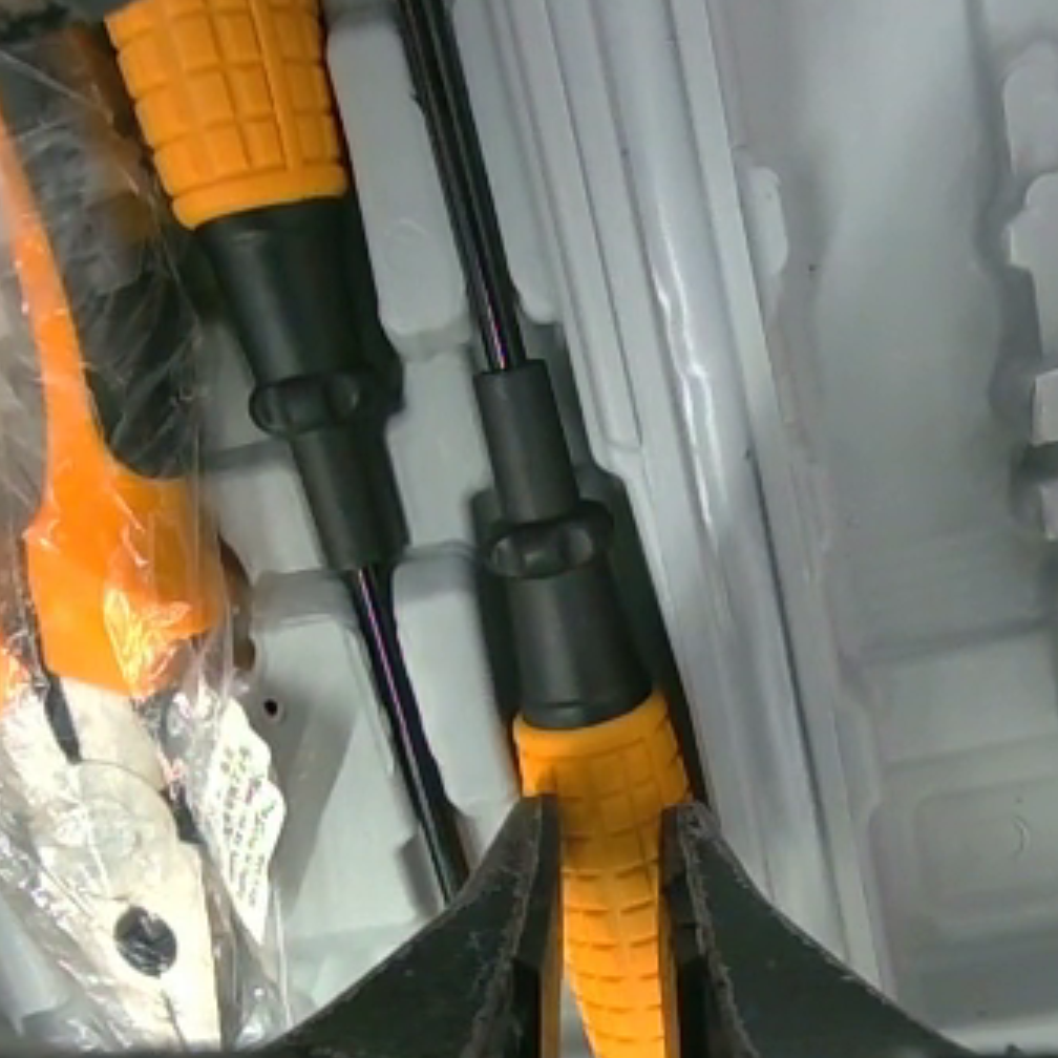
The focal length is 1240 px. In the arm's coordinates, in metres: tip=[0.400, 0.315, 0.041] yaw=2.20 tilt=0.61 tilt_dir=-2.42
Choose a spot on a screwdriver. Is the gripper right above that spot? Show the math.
Screwdriver: pixel (577, 776)
Going straight down, the gripper lands at: (611, 821)
Offset right in the image ≈ -0.004 m
Offset up in the image ≈ 0.006 m
Image right, in the arm's axes = (cos(yaw), sin(yaw)) = (cos(2.20), sin(2.20)) = (-0.589, 0.808)
Image up, in the arm's axes = (-sin(yaw), cos(yaw)) = (-0.808, -0.589)
Move = offset right · image right + offset up · image up = -0.004 · (-0.589, 0.808) + 0.006 · (-0.808, -0.589) = (-0.002, -0.007) m
New position = tip + move = (0.400, 0.315) + (-0.002, -0.007) = (0.398, 0.308) m
Length of the move = √((-0.002)² + (-0.007)²) = 0.007 m
Lined up (within 0.02 m)? 0.007 < 0.02, so yes
